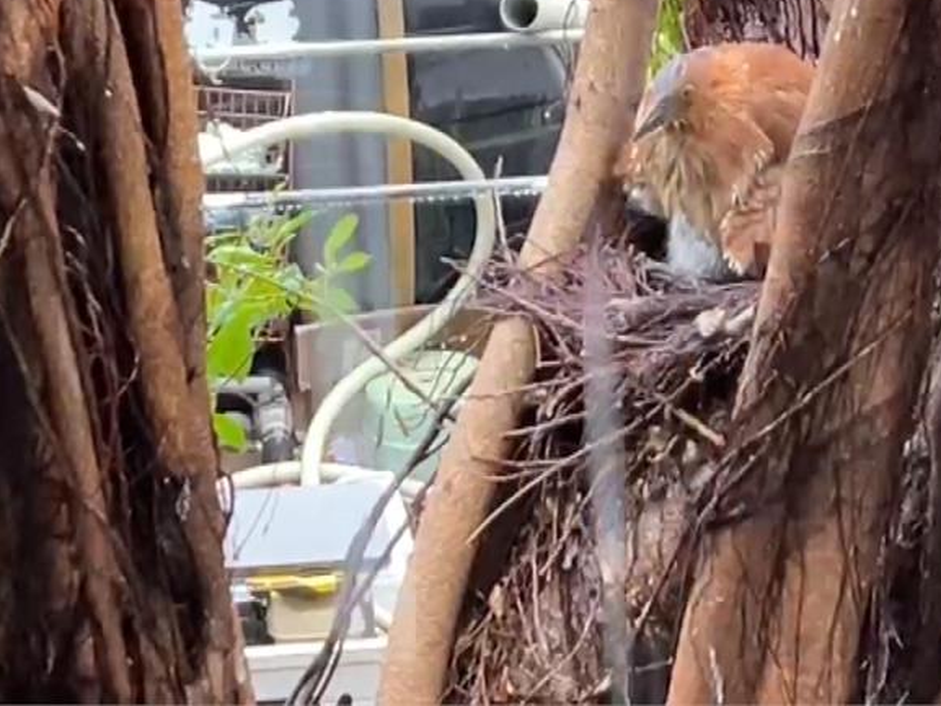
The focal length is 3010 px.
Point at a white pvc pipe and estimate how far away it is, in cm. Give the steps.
Position in the image: (377, 44)
Endpoints: (189, 51), (581, 35)
Size in the image = √((581 − 189)² + (51 − 35)²) = 392 px
Physical size ≈ 64.1 cm
Distance = focal length × physical size / size in the image = 3010 × 64.1 / 392 = 492.2 cm
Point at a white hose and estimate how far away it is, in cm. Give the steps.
Position in the image: (450, 297)
Endpoints: (320, 481), (380, 113)
Size in the image = √((380 − 320)² + (481 − 113)²) = 373 px
Physical size ≈ 58.4 cm
Distance = focal length × physical size / size in the image = 3010 × 58.4 / 373 = 471.3 cm
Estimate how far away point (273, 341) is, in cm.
480.3
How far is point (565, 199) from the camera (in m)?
4.262
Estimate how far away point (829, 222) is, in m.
3.525
